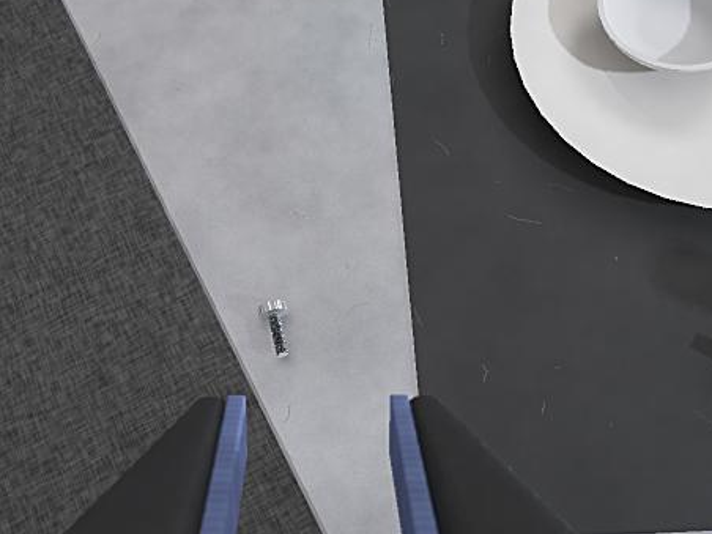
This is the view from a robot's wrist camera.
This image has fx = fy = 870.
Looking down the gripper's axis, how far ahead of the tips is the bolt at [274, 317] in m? 0.296m.
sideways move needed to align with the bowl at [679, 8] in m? 0.201m to the right.
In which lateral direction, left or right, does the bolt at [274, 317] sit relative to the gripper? Left.
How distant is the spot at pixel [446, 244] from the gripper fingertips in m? 0.336m.
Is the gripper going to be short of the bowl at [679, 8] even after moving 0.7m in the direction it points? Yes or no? No.
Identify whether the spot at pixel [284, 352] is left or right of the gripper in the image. Left.
